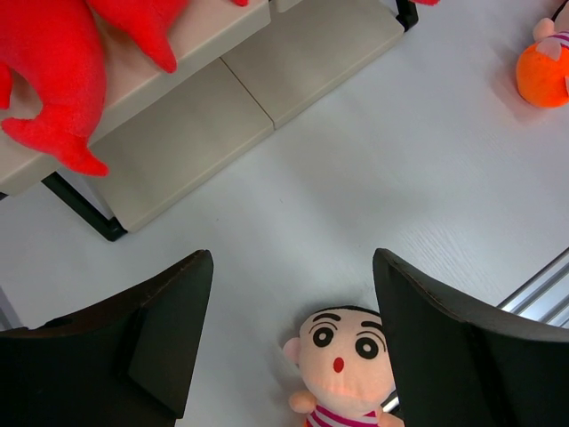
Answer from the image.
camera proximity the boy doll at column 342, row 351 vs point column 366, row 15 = boy doll at column 342, row 351
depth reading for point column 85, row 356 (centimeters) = 6.0
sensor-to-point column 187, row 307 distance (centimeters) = 11.6
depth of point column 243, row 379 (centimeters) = 41.9
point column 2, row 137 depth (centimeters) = 22.3
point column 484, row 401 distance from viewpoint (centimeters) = 6.5
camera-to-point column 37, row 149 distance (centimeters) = 20.2
